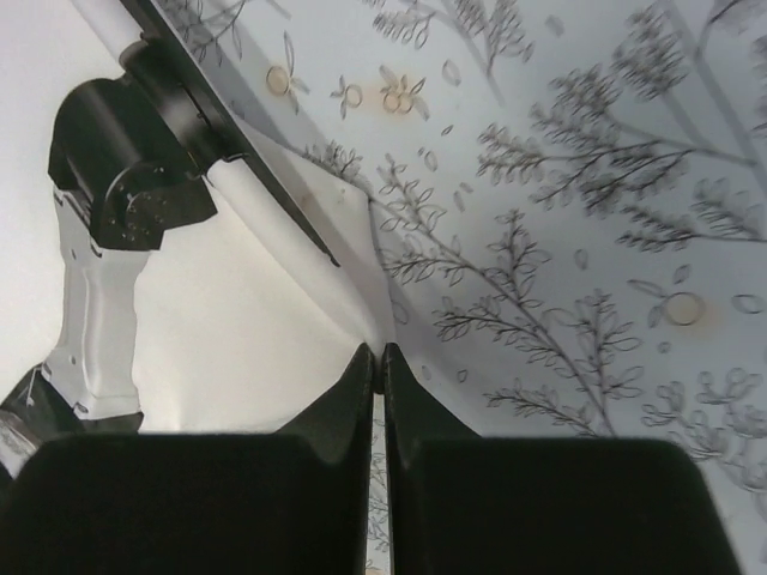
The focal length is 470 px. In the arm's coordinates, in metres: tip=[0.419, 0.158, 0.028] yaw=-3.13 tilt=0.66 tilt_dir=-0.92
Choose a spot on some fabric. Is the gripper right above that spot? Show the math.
Fabric: at (557, 156)
Where the gripper would land: (398, 334)
Error right in the image ≈ 0.045 m
Error up in the image ≈ 0.060 m
Image right, in the arm's axes = (cos(yaw), sin(yaw)) = (cos(-3.13), sin(-3.13)) = (-1.000, -0.012)
Image up, in the arm's axes = (-sin(yaw), cos(yaw)) = (0.012, -1.000)
Move = error right * image right + error up * image up = 0.045 * (-1.000, -0.012) + 0.060 * (0.012, -1.000) = (-0.044, -0.061) m
Target = tip + move = (0.419, 0.158) + (-0.044, -0.061) = (0.375, 0.097) m
Length of the move = sqrt((-0.044)^2 + (-0.061)^2) = 0.075 m
Lined up (within 0.02 m)? 0.075 >= 0.02, so no
